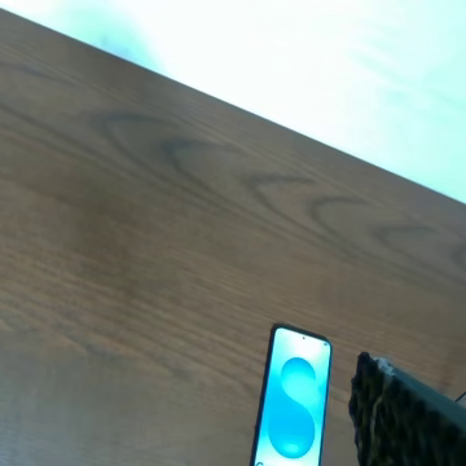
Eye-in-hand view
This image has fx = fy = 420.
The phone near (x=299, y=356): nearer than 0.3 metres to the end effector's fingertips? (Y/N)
N

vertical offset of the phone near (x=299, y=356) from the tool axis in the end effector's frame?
down by 0.257 metres

